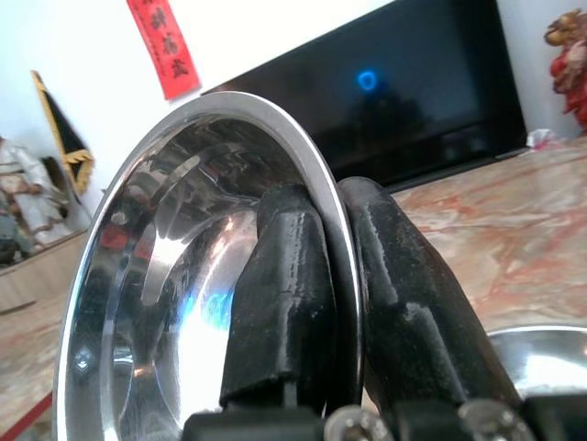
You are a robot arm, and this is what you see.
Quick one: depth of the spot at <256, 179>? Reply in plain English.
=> The camera is separated from the spot at <256, 179> by 14.7 centimetres.
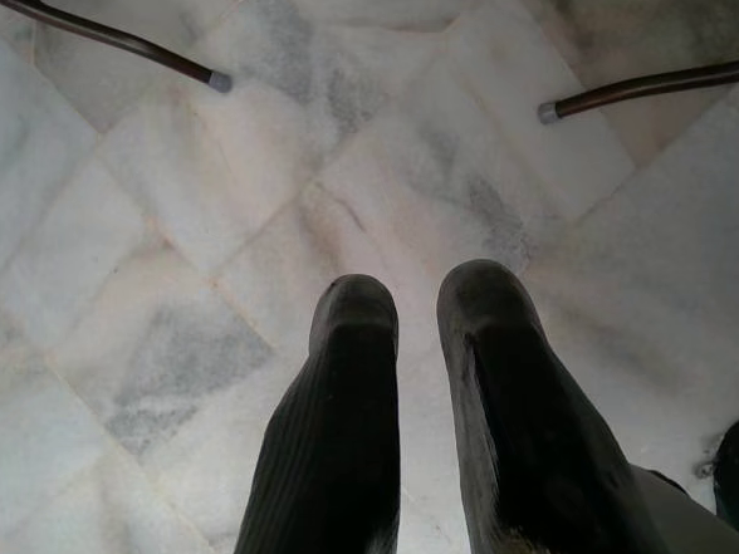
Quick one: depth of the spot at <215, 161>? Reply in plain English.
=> The camera is separated from the spot at <215, 161> by 74.1 centimetres.
